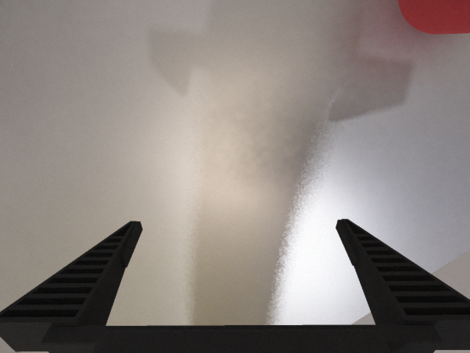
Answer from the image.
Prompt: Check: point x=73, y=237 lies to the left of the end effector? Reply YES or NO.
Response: YES.

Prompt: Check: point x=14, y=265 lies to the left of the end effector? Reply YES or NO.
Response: YES.

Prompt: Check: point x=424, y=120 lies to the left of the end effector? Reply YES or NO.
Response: NO.

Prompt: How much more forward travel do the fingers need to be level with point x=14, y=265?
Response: 0.112 metres.

